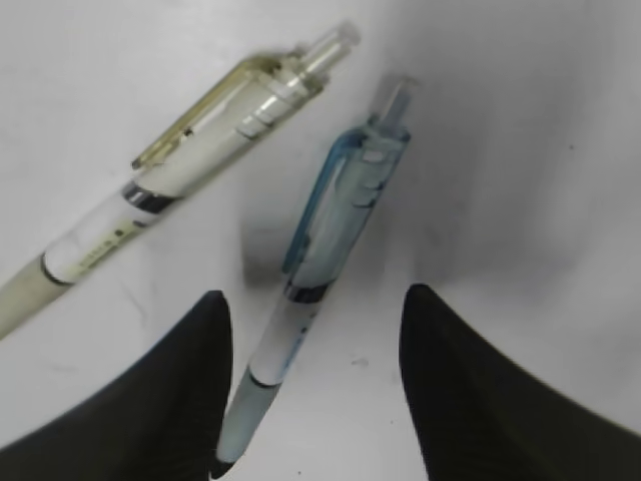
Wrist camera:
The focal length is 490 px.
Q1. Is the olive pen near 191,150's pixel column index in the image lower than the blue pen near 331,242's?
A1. yes

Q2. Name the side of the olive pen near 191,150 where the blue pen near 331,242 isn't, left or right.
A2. left

